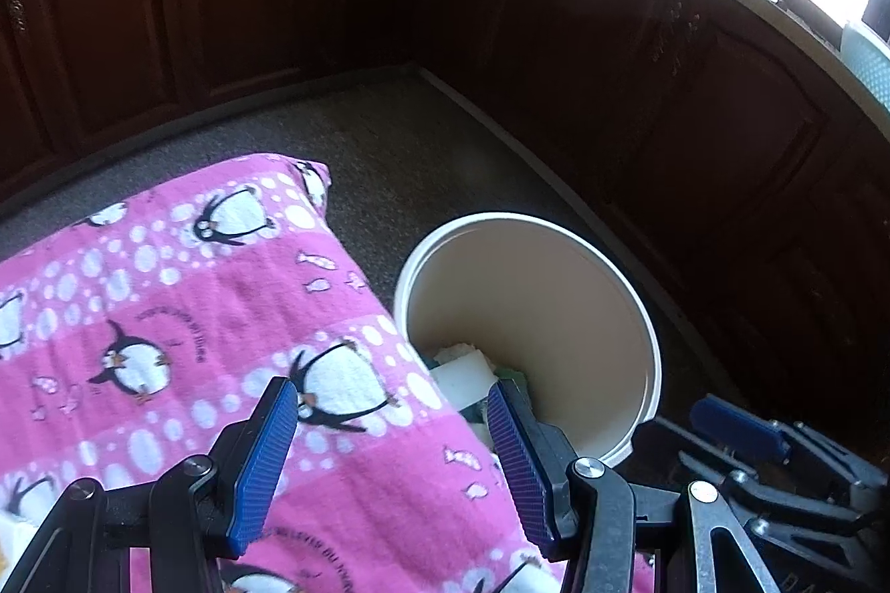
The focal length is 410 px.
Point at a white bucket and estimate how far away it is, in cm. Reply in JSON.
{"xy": [514, 285], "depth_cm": 47.5}
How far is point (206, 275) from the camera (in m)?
0.233
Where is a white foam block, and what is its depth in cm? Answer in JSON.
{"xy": [465, 379], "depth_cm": 50.3}
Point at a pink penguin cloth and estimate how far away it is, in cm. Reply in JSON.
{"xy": [391, 590], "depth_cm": 14.8}
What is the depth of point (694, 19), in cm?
52.6
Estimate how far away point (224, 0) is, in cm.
83.2
